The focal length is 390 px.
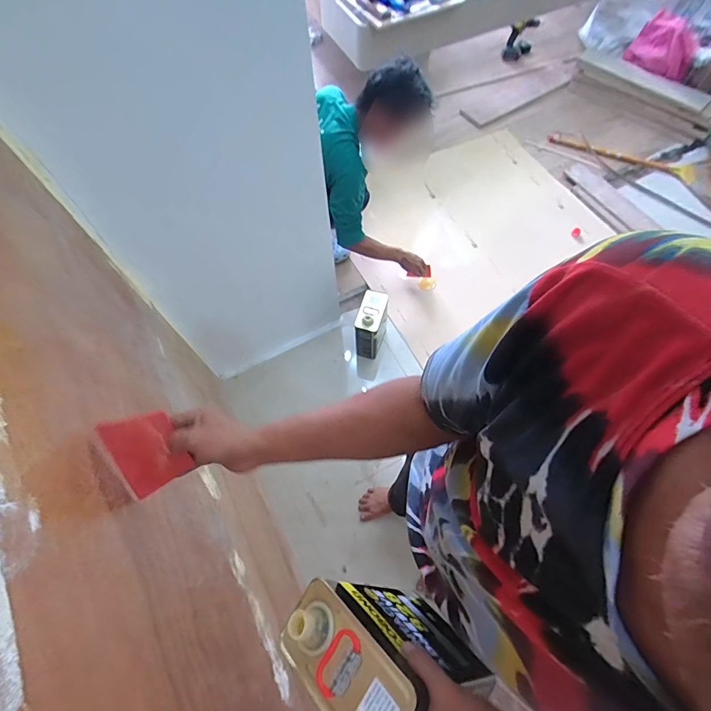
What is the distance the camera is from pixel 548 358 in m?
0.231

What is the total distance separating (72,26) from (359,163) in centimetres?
80.0

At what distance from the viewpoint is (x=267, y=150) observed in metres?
1.048

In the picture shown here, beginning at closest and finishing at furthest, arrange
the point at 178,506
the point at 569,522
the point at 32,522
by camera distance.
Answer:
the point at 569,522
the point at 32,522
the point at 178,506

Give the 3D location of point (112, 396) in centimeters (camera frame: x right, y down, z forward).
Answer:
(-35.2, 6.0, 57.2)

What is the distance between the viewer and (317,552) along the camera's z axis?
125.6cm

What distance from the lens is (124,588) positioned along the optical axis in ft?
1.303

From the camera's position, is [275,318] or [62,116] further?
[275,318]

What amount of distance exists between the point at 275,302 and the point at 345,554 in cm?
92.0

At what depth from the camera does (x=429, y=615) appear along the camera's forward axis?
554 mm

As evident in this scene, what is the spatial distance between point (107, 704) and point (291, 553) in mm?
962

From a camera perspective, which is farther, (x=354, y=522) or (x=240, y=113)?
(x=354, y=522)

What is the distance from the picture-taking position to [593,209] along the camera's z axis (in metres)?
1.803

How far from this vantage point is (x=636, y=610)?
0.559ft

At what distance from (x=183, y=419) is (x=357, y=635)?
1.019ft

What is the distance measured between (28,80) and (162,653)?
48.77 inches

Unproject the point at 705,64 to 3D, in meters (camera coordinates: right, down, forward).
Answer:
(1.477, -1.230, 1.668)

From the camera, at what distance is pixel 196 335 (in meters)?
1.490

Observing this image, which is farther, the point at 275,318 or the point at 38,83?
the point at 275,318

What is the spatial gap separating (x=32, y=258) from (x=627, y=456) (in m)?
0.690

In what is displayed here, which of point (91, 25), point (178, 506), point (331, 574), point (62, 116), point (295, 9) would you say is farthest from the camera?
point (331, 574)

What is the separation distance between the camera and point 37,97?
3.158 feet

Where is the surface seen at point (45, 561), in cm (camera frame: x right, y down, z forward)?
(-25.1, 16.7, 32.0)
